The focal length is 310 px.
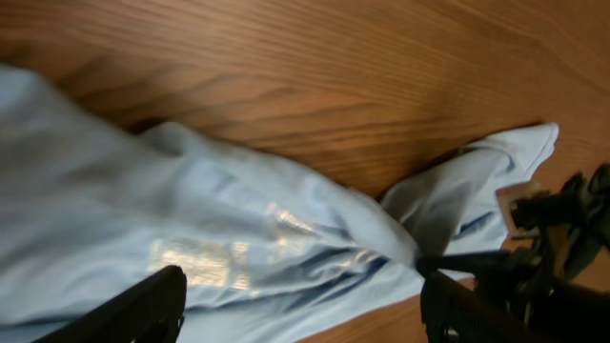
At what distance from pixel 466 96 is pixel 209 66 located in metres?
0.268

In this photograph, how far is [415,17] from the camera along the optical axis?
0.821 feet

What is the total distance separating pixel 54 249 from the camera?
0.185 m

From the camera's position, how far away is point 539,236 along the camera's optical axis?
8.81 inches

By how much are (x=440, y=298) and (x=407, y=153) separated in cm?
24.8

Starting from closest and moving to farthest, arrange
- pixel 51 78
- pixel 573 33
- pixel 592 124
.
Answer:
1. pixel 51 78
2. pixel 573 33
3. pixel 592 124

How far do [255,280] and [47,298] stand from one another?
0.146 metres

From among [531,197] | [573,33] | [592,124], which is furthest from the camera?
[592,124]

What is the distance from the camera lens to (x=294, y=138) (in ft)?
0.786

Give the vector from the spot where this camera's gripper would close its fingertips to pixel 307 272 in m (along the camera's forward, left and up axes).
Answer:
(0.201, -0.002, -0.062)

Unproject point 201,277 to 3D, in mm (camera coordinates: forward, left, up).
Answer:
(244, 83, -83)

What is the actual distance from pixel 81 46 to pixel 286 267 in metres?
0.223

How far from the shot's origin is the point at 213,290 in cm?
25.6

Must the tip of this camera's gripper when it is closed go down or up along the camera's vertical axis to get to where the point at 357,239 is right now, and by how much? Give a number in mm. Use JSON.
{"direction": "down", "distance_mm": 29}

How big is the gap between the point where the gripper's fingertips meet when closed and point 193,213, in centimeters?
14.4

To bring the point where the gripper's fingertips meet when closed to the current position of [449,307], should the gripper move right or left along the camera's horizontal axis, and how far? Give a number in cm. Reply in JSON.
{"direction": "right", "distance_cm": 3.7}

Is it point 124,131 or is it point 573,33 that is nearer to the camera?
point 124,131

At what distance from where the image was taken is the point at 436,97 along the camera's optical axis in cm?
30.3

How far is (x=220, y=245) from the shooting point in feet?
0.785

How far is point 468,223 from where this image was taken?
0.446m

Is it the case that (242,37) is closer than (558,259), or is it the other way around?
(242,37)

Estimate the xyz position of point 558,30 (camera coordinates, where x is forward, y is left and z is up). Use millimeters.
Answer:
(362, -297, 168)

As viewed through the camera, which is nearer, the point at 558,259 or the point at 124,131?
the point at 124,131

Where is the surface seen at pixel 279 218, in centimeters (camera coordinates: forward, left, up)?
(25.7, 2.2, -3.8)

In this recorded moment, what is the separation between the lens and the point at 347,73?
240 millimetres

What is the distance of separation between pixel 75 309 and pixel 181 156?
0.126 metres

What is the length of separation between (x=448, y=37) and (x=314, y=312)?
0.300 m
